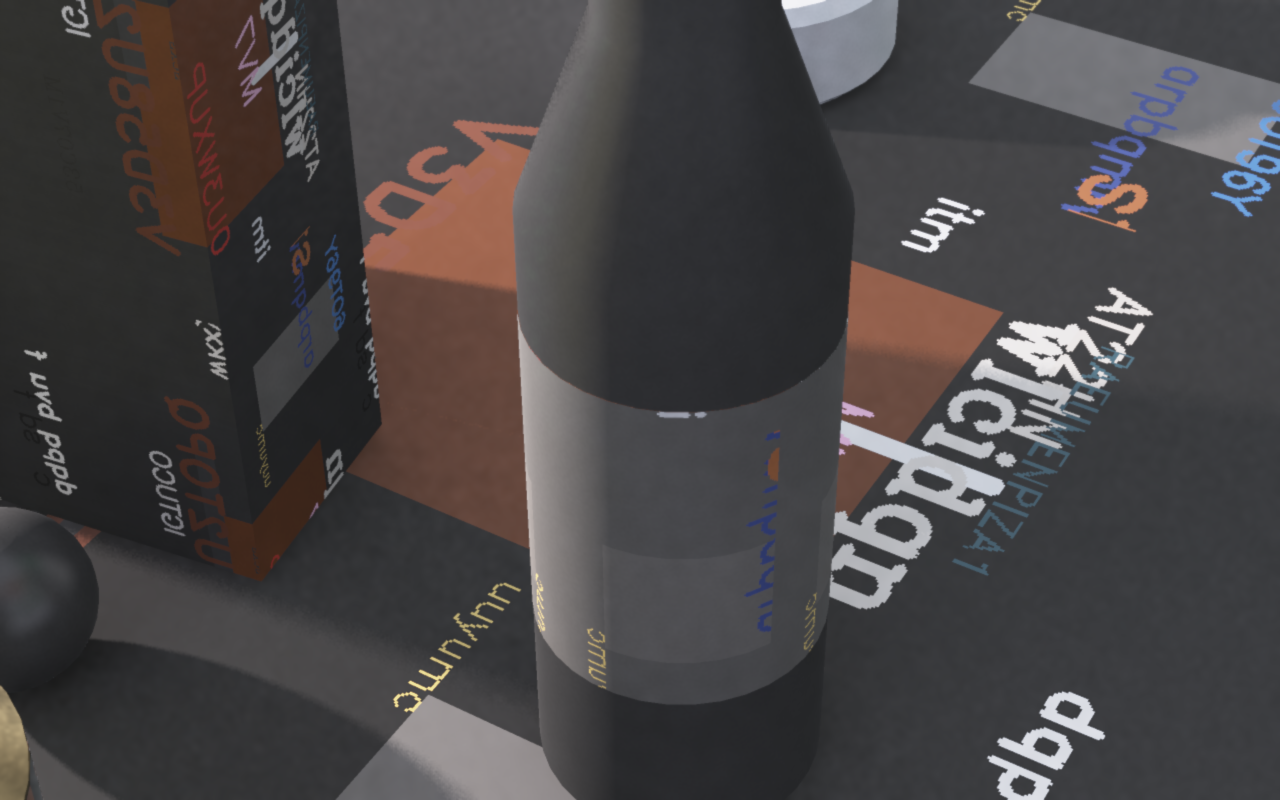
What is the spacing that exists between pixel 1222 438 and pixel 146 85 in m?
0.275

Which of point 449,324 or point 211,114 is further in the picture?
point 449,324

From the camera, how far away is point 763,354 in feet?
1.284

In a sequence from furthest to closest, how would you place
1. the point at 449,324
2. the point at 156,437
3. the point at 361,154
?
the point at 361,154, the point at 449,324, the point at 156,437

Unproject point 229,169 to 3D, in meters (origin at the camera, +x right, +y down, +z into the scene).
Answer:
(-0.083, -0.046, 0.463)

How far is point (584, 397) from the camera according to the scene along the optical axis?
1.314ft

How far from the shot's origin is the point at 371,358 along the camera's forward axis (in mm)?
551

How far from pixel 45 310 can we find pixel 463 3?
0.256 meters

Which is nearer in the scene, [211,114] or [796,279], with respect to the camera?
[796,279]

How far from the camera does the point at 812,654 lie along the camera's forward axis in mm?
458

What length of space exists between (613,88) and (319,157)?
0.143m

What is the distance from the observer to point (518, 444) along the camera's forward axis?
56.2 centimetres

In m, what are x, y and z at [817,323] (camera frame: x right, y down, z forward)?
(0.031, -0.013, 0.397)

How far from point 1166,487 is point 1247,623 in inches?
1.81

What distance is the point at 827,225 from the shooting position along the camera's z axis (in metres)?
0.389

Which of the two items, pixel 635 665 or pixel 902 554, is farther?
pixel 902 554

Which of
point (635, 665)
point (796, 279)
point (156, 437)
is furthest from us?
point (156, 437)

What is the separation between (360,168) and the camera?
651mm

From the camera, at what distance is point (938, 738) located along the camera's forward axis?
0.490m

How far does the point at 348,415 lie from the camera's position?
1.794 feet

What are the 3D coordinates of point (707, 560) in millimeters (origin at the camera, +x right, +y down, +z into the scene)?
(12, 29, 419)

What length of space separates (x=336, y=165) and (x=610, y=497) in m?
0.133

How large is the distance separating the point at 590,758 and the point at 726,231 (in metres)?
0.136
